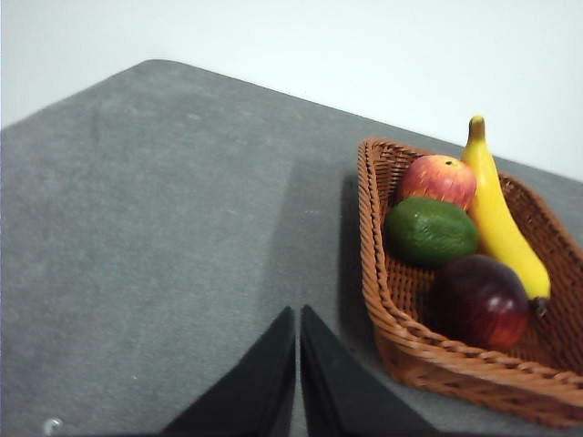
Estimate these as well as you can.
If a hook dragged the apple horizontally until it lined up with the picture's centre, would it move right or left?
left

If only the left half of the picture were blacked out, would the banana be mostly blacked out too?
no

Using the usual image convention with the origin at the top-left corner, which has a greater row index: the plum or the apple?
the plum

